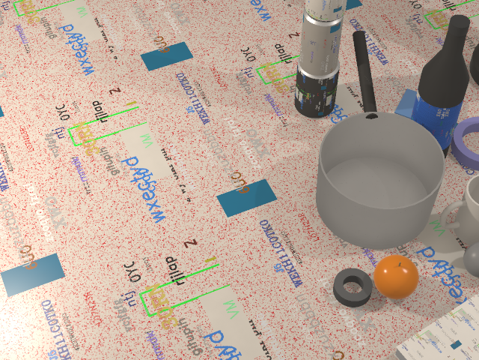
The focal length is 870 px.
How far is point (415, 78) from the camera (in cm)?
165.7
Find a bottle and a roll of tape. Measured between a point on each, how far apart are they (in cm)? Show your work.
Bottle: at (444, 85), depth ≈ 137.4 cm
Roll of tape: at (356, 278), depth ≈ 137.0 cm
Gap in the image plane ≈ 33.2 cm
Depth gap = 137.4 − 137.0 = 0.4 cm
Straight-line distance = √(gap in the image plane² + depth gap²) = √(33.2² + 0.4²) = 33.2 cm
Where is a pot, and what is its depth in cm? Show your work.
Location: (377, 172)
Edges: (329, 129), (444, 163)
Size in the image = √((444 − 329)² + (163 − 129)²) = 120 px
True size ≈ 19.1 cm
Distance from the camera = focal length × true size / size in the image = 870 × 19.1 / 120 = 138.5 cm
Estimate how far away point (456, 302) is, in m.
1.359
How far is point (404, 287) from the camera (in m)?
1.318
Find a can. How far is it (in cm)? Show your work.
Location: (319, 45)
Edges: (301, 40), (339, 45)
Size in the image = √((339 − 301)² + (45 − 40)²) = 38 px
True size ≈ 6.4 cm
Distance from the camera = focal length × true size / size in the image = 870 × 6.4 / 38 = 146.5 cm
